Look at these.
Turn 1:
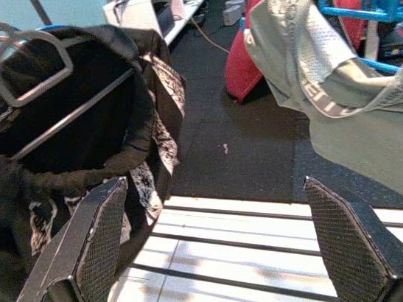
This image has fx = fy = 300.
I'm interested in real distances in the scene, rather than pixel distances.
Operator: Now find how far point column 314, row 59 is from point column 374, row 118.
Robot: 0.081 m
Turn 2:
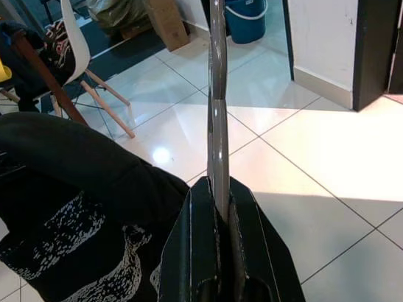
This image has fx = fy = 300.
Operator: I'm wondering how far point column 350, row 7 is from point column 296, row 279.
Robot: 1.171 m
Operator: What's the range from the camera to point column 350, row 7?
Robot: 1.018 m
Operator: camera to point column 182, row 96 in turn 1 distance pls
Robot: 0.505 m
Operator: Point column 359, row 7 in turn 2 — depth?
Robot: 0.992 m
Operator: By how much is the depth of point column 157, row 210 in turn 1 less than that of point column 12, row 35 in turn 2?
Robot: 0.571 m
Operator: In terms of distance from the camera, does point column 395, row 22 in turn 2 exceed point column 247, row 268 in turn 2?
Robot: yes
